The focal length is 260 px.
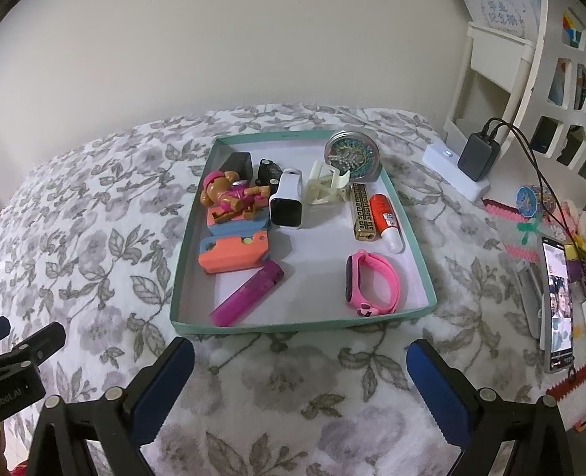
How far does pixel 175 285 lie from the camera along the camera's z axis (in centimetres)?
20.9

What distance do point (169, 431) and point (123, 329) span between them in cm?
11.5

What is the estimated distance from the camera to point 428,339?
19.8cm

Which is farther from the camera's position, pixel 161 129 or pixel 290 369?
pixel 161 129

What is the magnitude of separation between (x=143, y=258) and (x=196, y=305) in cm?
10.4

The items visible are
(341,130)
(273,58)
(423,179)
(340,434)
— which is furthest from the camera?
(273,58)

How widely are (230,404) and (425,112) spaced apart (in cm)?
66.7

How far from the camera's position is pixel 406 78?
454 millimetres

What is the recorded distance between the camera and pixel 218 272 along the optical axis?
0.247m

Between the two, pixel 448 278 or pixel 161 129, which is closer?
pixel 448 278

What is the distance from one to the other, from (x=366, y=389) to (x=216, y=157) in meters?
0.351

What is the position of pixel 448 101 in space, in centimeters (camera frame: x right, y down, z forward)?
(36.8, -34.2, 47.5)

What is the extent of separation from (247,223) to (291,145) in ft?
0.603

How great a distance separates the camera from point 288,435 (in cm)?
15.4

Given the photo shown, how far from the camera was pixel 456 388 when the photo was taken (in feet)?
0.202

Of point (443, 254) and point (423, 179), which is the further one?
point (423, 179)

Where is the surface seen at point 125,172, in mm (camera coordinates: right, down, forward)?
(-307, -129, 390)

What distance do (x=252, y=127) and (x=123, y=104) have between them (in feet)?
1.274

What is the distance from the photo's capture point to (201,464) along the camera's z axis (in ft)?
0.443

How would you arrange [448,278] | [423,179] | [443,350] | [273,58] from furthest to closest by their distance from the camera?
1. [273,58]
2. [423,179]
3. [448,278]
4. [443,350]

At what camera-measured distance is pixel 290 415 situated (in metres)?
0.165

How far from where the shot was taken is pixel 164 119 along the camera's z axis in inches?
20.76

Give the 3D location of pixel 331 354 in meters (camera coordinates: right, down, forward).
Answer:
(0.032, 0.096, 0.197)
